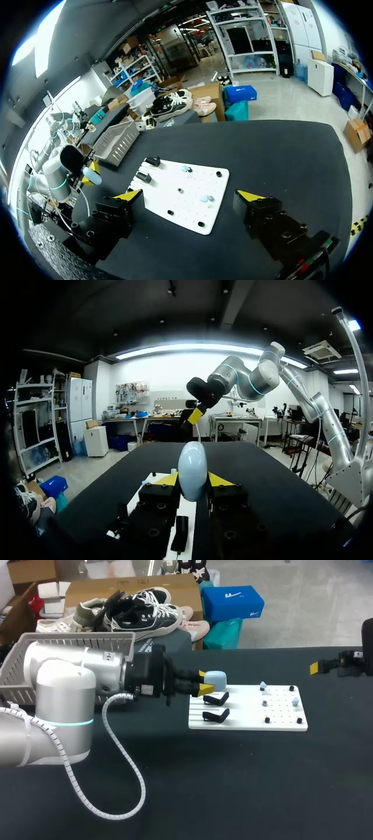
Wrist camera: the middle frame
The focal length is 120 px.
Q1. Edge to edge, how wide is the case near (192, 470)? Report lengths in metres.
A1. 0.024

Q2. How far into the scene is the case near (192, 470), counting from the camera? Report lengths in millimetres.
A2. 91

